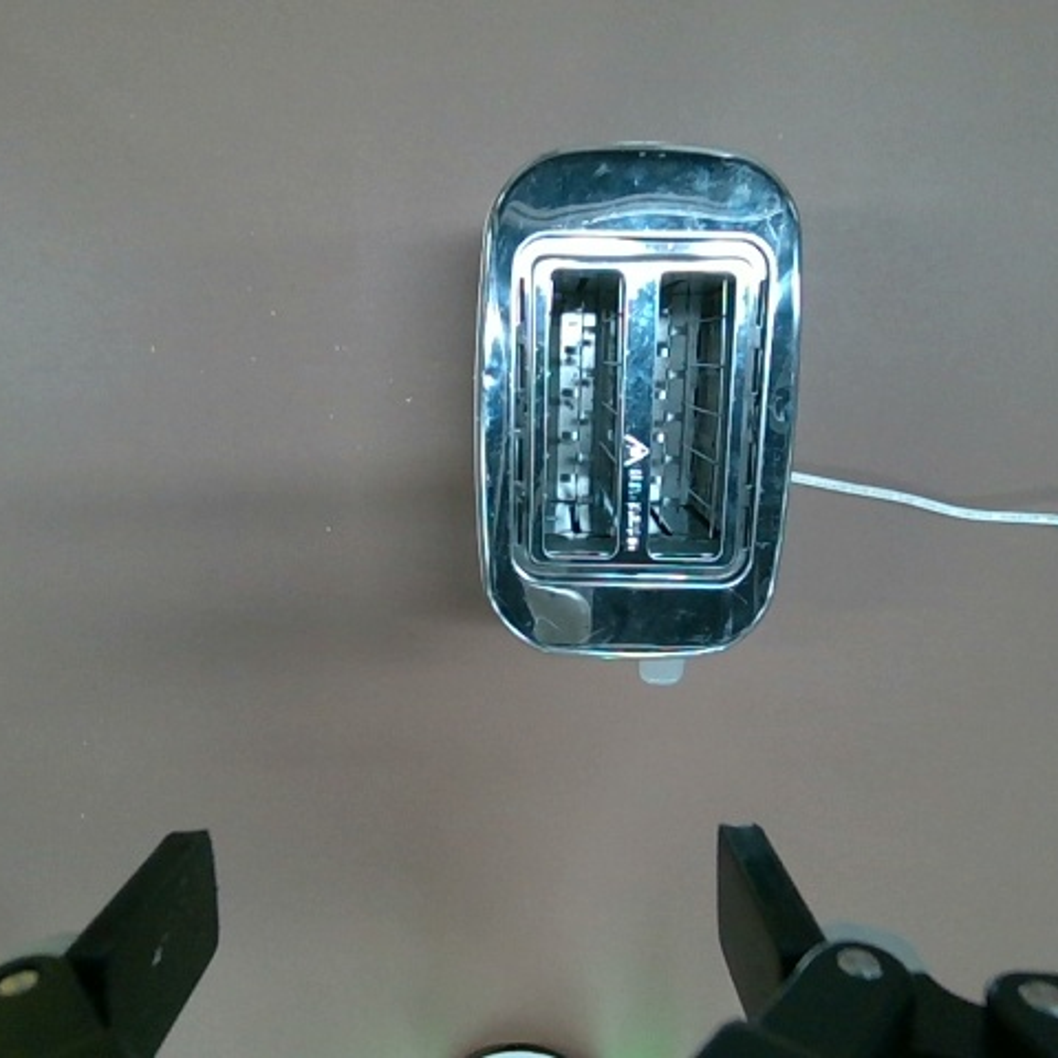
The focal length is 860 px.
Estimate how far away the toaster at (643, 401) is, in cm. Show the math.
Physical span ≈ 24.4 cm
Edges: (638, 146), (649, 655)
Span in pixels = √((649 - 638)² + (655 - 146)²) = 509 px
Depth = focal length · physical span / span in pixels = 860 · 24.4 / 509 = 41.2 cm
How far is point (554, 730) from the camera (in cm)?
63.4
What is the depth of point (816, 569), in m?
0.604
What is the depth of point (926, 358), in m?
0.573
